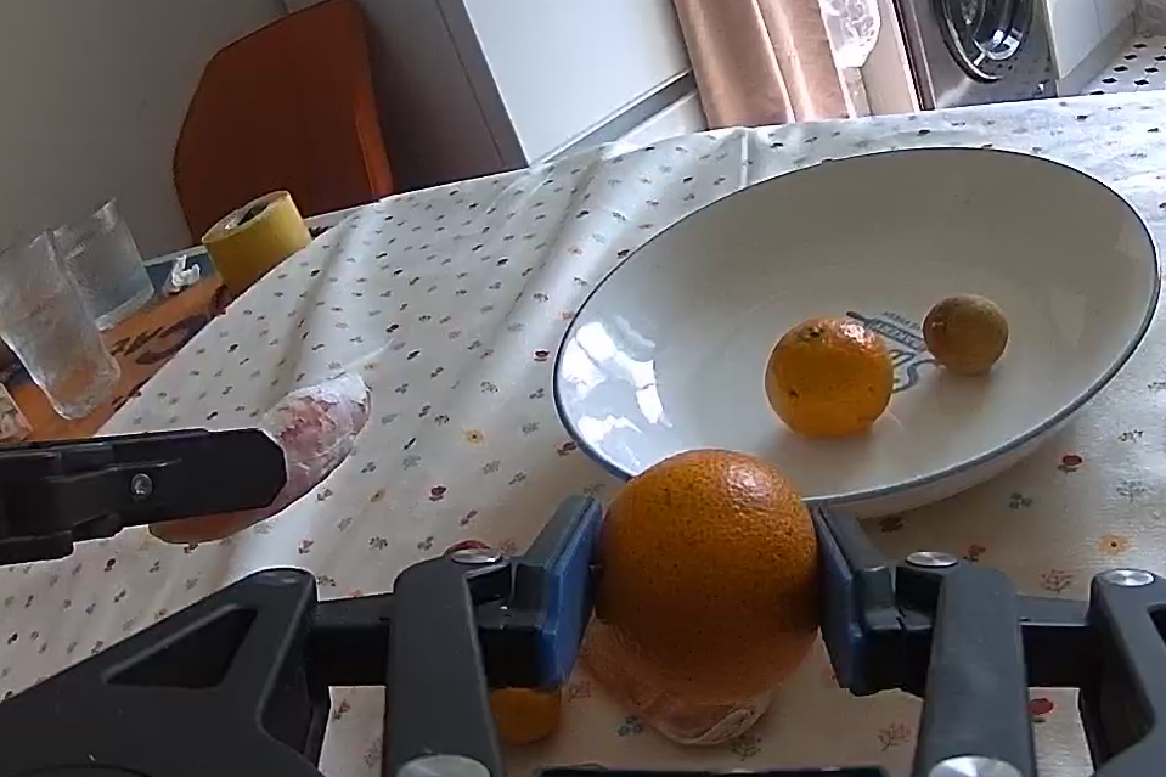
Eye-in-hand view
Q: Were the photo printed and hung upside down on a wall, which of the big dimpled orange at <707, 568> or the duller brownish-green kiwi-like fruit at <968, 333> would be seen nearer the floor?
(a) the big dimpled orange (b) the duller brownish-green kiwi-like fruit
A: b
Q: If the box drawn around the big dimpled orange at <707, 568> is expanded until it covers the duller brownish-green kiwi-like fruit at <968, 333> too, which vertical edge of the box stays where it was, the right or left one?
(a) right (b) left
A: b
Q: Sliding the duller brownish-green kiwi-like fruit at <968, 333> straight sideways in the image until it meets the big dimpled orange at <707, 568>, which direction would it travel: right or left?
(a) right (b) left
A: b
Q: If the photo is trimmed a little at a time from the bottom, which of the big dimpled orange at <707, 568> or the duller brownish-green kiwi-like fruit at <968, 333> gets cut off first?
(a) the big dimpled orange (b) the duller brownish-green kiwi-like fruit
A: a
